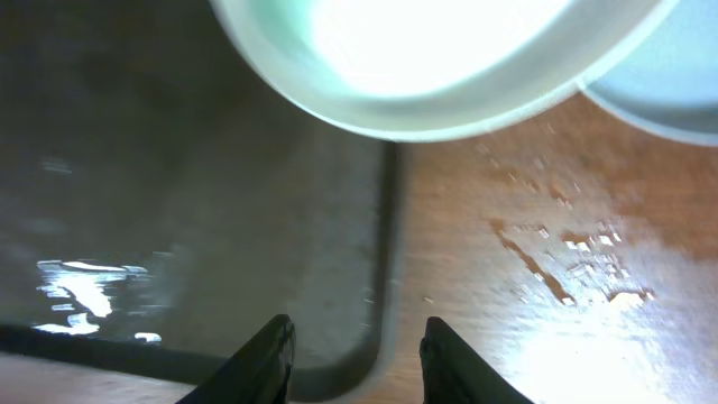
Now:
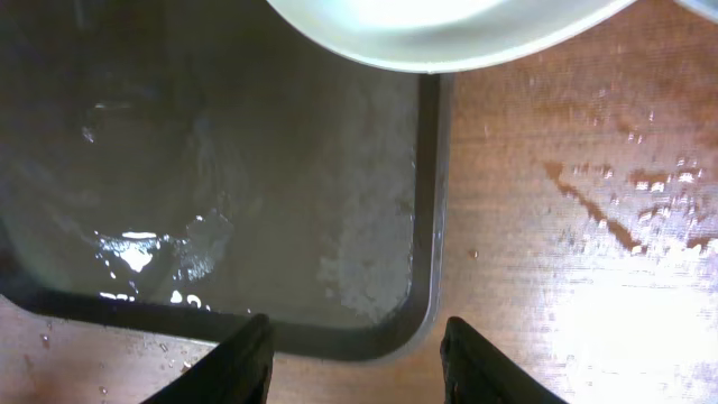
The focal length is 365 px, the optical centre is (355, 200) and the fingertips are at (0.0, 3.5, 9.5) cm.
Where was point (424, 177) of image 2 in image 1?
[384, 227]
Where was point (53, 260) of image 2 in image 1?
out of view
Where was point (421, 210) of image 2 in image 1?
[379, 256]
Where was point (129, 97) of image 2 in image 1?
[103, 133]
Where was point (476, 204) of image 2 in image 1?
[429, 254]
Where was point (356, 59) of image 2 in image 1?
[327, 120]
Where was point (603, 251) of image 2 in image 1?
[539, 301]
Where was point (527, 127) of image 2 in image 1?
[476, 188]
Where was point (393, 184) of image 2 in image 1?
[355, 232]
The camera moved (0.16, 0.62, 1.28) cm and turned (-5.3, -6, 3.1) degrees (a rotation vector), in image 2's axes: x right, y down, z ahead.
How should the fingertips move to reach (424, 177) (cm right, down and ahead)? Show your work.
Same point in image 1: (384, 227)
Lens distortion: small
Corrected for the turn = (384, 227) rotated by (5.3, 6, -3.1) degrees = (423, 191)
Disparity in y = 191 - 177 = 14 px
Pixels from centre = 191 - 200 = -9 px
Depth = (focal length * move down - pixels from centre * move ahead) / disparity = (365 * 0.62 - (-9) * 1.28) / 14 = (226.3 - (-11.52)) / 14 = 237.82 / 14 = 17.0 cm
Right of the camera = (x - centre x) * depth / focal length = (424 - 355) * 17.0 / 365 = 3.2 cm
Down from the camera = (y - centre y) * depth / focal length = (177 - 200) * 17.0 / 365 = -1.1 cm
From the fingertips = (right, down, depth) - fingertips = (3.2, -1.1, 17.0) - (0.0, 3.5, 9.5) = (3.2, -4.6, 7.5) cm
Between the fingers? no
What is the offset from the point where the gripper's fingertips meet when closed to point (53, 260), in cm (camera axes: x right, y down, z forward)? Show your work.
Same point in image 1: out of view, so can't triangulate
Estimated depth ≈ 24.6 cm
Right of the camera ≈ -20.7 cm
Down from the camera ≈ 4.1 cm
From the fingertips = (right, down, depth) - fingertips = (-20.7, 4.1, 24.6) - (0.0, 3.5, 9.5) = (-20.7, 0.6, 15.1) cm
Between the fingers? no
